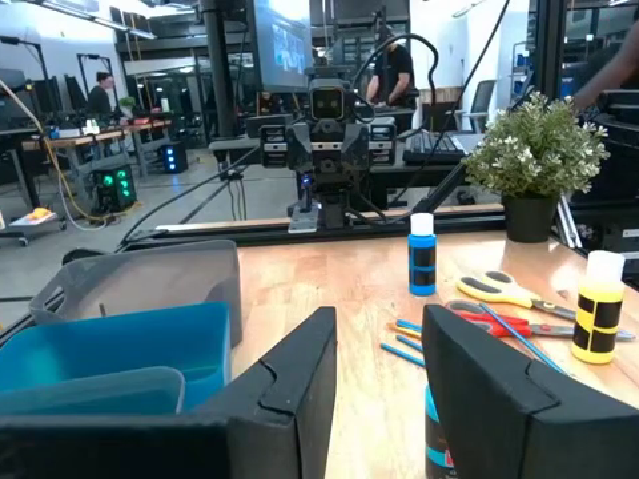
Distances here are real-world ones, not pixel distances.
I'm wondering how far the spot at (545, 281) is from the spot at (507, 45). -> 447.2 centimeters
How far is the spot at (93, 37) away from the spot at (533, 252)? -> 566.7 centimeters
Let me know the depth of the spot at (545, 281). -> 53.8 centimeters
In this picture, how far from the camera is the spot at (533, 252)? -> 63.4 centimeters
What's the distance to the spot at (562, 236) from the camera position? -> 66.7 centimeters
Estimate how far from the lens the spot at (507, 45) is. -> 421.8 centimeters
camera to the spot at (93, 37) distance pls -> 495.5 centimeters
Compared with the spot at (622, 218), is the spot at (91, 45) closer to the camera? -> no
